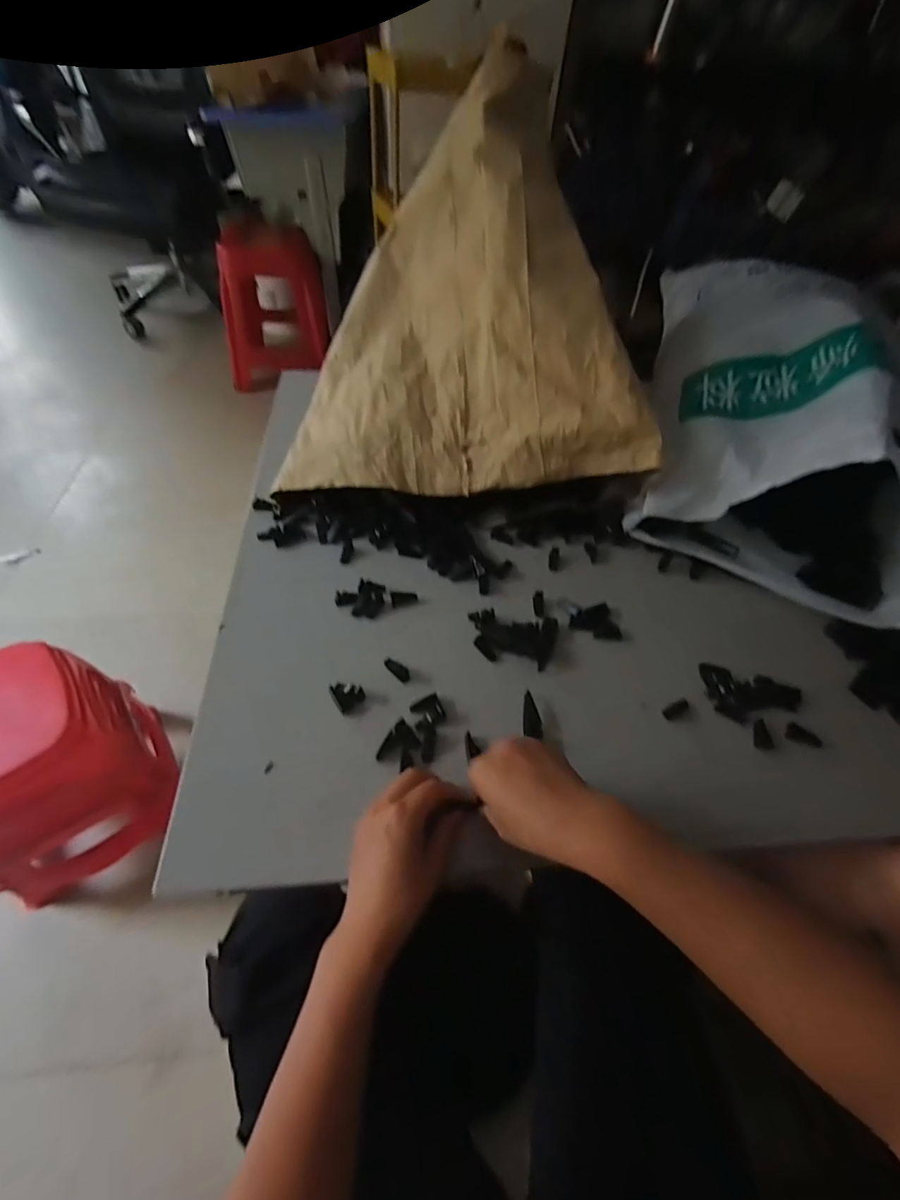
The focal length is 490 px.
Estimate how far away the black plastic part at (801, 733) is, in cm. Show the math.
Edges: (785, 727), (822, 746)
Actual size ≈ 4.1 cm
Apparent size = sqrt((822 - 785)^2 + (746 - 727)^2) = 42 px
Distance from the camera = focal length * actual size / apparent size = 490 * 4.1 / 42 = 47.8 cm
